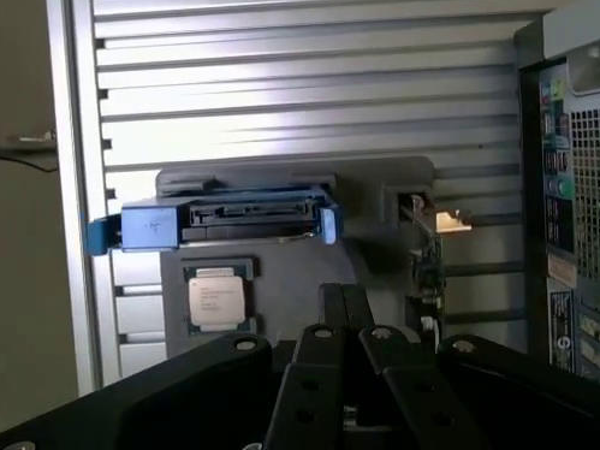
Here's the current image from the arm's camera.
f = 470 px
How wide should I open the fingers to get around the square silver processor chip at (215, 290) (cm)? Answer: 4.2
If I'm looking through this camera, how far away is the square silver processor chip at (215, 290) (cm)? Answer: 35.8
